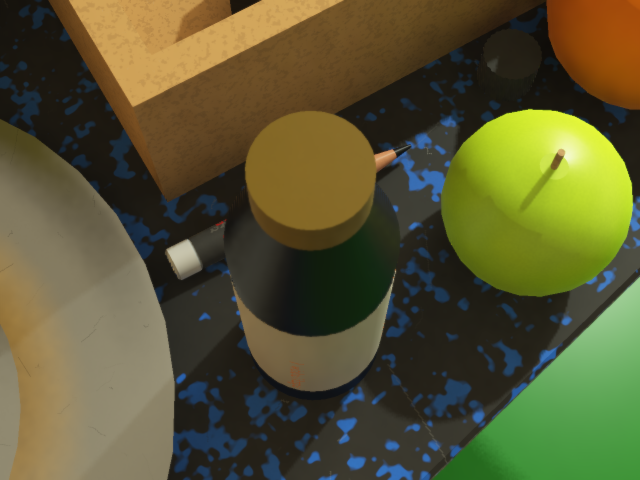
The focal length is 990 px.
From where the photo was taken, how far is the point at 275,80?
1.117 ft

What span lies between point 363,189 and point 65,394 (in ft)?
0.542

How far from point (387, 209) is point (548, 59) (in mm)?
171

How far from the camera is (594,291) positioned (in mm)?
363

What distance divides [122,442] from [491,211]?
0.474ft

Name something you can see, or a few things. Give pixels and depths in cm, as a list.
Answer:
- bottle [312, 254]: 23.7 cm

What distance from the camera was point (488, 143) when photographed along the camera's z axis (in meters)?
0.326

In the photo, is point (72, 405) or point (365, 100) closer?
point (72, 405)

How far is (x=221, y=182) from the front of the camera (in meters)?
0.379

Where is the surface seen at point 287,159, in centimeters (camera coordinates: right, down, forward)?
(-0.7, -1.8, 22.6)

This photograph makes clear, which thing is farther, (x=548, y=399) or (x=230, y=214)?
(x=548, y=399)

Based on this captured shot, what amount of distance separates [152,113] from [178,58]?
0.019 m

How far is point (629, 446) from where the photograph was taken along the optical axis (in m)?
1.084

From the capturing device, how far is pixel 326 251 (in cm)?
23.7

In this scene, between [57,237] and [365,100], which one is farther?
[365,100]

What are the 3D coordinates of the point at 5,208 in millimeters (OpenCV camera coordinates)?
(-116, -12, 362)

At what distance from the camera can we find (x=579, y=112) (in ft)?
1.278

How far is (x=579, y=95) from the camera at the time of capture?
15.44 inches
